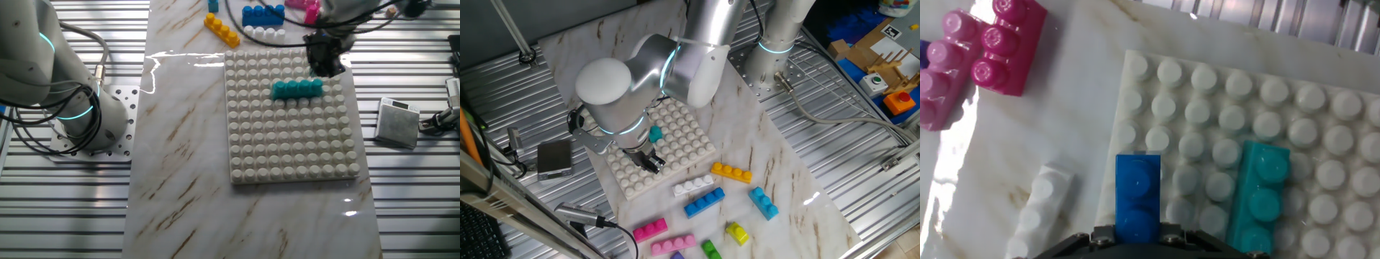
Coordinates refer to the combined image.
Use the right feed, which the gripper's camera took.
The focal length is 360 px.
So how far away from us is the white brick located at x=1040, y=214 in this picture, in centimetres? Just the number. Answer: 34.9
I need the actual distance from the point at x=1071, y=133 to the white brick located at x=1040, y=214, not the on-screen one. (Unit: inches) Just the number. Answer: 3.4
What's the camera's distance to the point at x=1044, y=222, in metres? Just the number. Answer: 0.354
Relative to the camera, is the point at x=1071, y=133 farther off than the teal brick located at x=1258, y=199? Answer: yes
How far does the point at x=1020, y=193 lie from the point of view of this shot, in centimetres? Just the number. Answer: 38.8
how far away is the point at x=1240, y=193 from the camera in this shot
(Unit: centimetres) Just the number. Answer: 32.7
